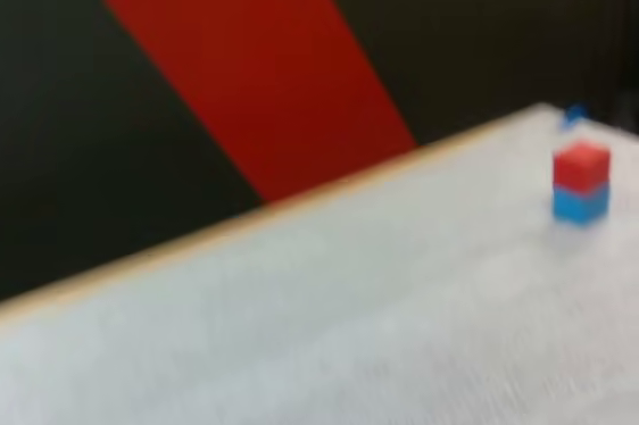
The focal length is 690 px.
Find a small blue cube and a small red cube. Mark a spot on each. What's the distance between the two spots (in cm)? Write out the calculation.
Small blue cube: pixel (574, 207), depth: about 71.8 cm
Small red cube: pixel (582, 164), depth: about 68.4 cm
Offset across the image: about 3.9 cm
Depth offset = 71.8 - 68.4 = 3.4 cm
Total distance = sqrt(offset across the image^2 + depth offset^2) = sqrt(3.9^2 + 3.4^2) = 5.2 cm
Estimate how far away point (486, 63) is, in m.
1.255
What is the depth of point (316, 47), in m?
1.112
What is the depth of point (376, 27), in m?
1.135
